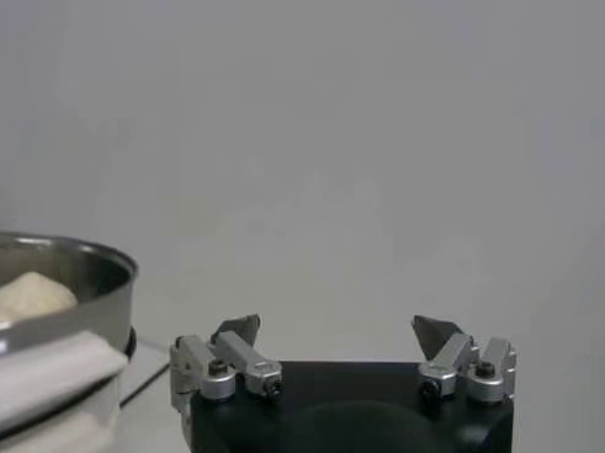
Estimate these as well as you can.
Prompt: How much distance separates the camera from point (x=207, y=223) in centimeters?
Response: 63.5

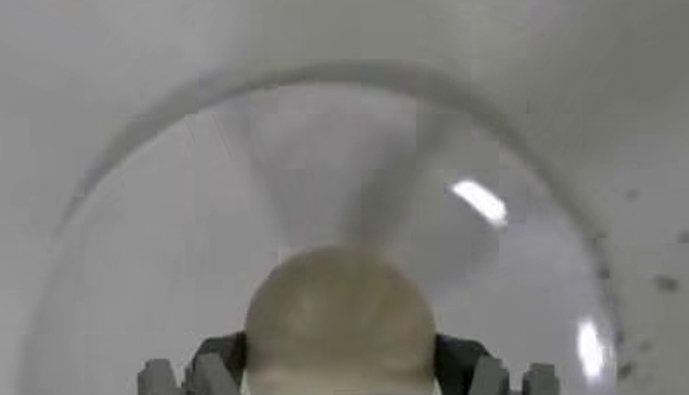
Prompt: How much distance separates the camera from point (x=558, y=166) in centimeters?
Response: 33.1

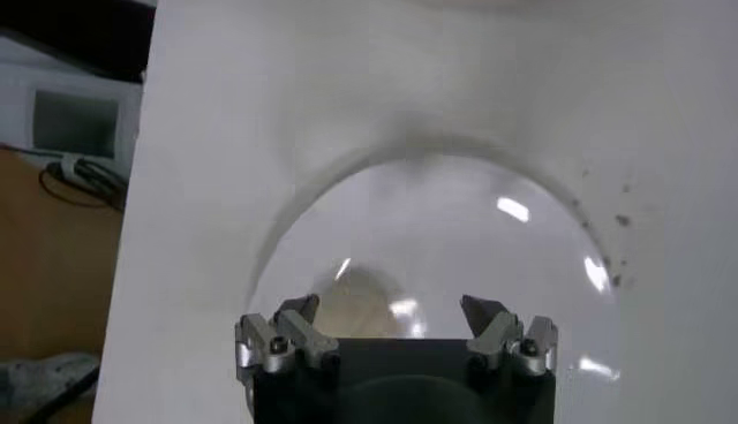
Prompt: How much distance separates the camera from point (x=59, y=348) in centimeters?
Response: 95.0

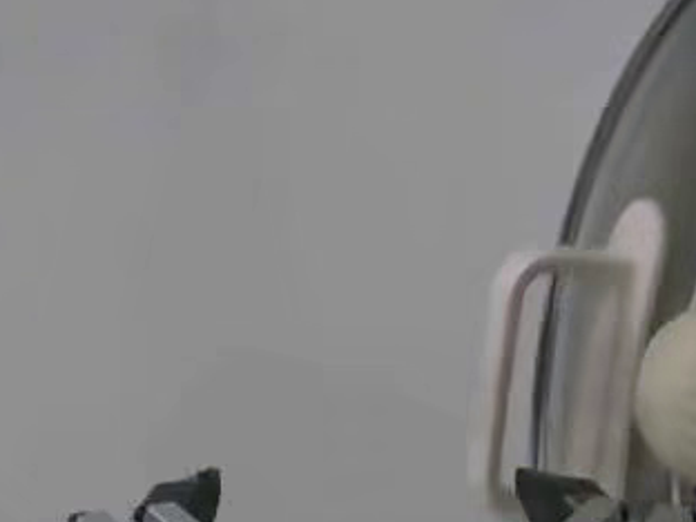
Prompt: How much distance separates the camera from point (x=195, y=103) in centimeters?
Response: 56.6

